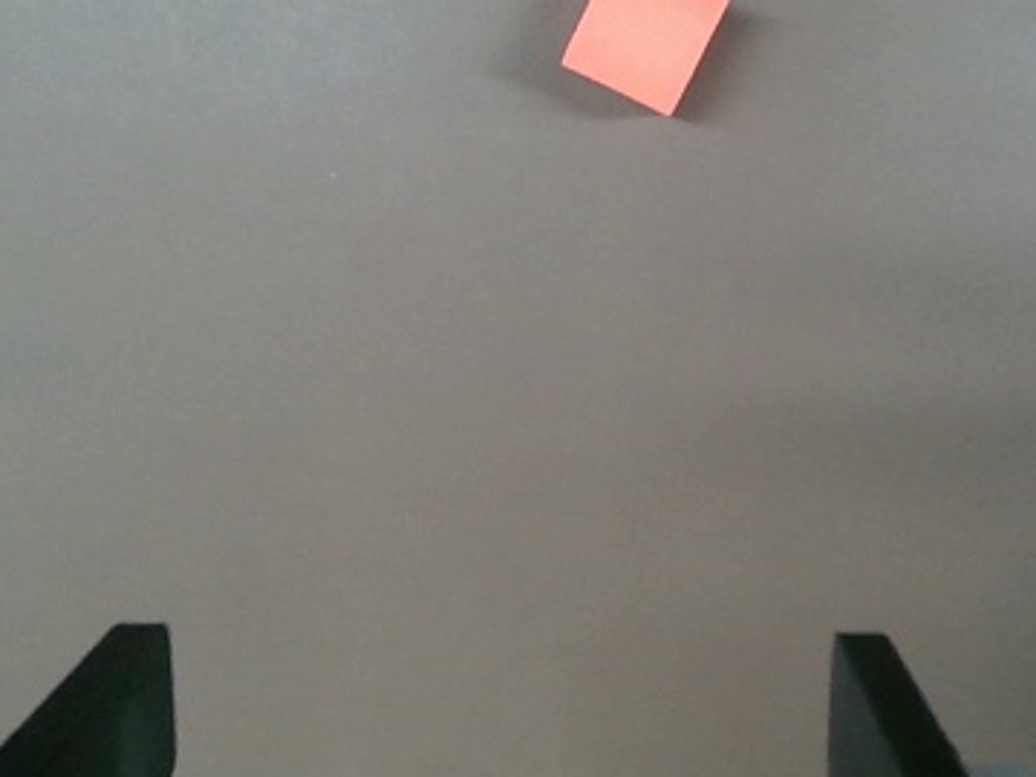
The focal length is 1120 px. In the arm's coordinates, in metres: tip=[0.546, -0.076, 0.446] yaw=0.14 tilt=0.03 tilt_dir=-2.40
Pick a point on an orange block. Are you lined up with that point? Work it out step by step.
Orange block: pixel (644, 30)
Where the gripper would land: (576, 293)
Error right in the image ~ 0.037 m
Error up in the image ~ 0.134 m
Image right, in the arm's axes = (cos(yaw), sin(yaw)) = (cos(0.14), sin(0.14)) = (0.990, 0.140)
Image up, in the arm's axes = (-sin(yaw), cos(yaw)) = (-0.140, 0.990)
Move = error right * image right + error up * image up = 0.037 * (0.990, 0.140) + 0.134 * (-0.140, 0.990) = (0.018, 0.138) m
Target = tip + move = (0.546, -0.076) + (0.018, 0.138) = (0.564, 0.062) m
Distance to move = sqrt(0.018**2 + 0.138**2) = 0.139 m
Lined up (within 0.02 m)? 0.139 >= 0.02, so no
